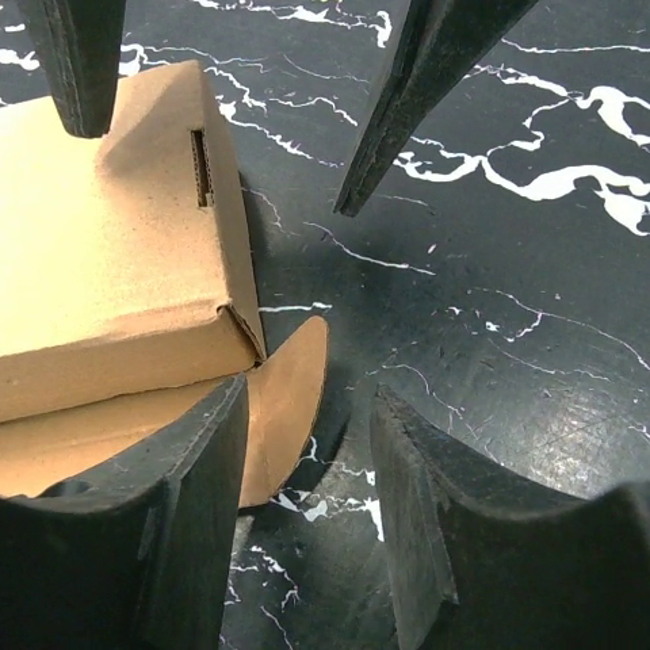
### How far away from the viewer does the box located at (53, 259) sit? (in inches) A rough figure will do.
6 inches

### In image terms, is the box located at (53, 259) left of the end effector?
yep

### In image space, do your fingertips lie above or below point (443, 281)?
below

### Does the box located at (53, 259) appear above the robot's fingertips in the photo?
yep

